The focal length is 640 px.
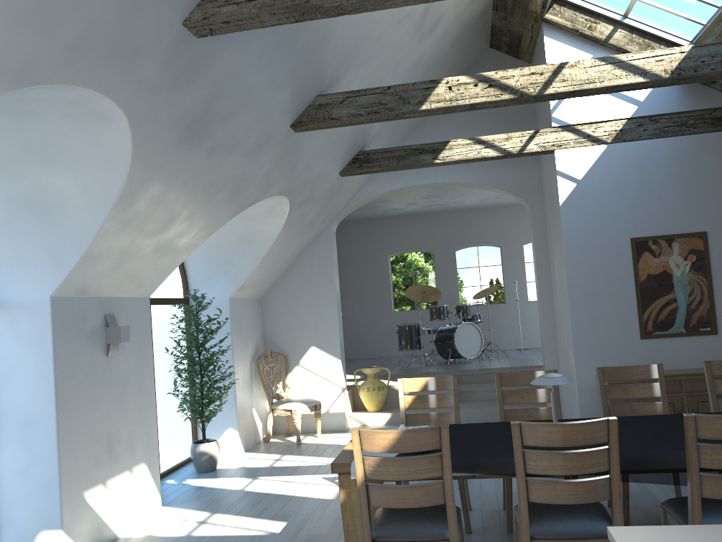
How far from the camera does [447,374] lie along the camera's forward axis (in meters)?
9.61

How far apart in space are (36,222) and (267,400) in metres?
4.80

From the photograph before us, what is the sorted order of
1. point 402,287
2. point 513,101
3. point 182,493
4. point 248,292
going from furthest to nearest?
point 402,287 > point 248,292 > point 182,493 > point 513,101

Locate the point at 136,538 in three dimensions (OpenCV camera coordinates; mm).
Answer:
(-1664, 1986, 4727)

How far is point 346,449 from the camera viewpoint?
151 inches

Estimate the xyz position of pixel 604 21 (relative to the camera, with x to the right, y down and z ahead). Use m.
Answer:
(2.53, -2.60, 6.63)

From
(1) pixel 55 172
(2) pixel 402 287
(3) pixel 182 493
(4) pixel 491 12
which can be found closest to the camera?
(1) pixel 55 172

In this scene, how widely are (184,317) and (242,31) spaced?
459 cm

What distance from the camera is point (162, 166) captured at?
13.6 ft

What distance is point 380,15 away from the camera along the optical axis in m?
5.01

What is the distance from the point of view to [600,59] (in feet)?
15.8

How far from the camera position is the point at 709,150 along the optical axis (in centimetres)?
650

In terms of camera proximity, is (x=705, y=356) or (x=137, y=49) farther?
(x=705, y=356)

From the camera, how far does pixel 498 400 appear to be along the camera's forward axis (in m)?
4.80

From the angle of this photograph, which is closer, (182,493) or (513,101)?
(513,101)

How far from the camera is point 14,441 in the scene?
425 centimetres

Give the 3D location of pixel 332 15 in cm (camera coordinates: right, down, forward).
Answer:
(-15, -133, 331)

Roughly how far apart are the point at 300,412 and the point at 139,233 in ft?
12.5

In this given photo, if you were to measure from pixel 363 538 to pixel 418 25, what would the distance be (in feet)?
14.6

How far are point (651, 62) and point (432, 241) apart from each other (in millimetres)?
8679

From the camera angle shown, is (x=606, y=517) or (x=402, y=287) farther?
(x=402, y=287)

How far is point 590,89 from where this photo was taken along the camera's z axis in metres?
4.84

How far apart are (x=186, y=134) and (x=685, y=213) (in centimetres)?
506
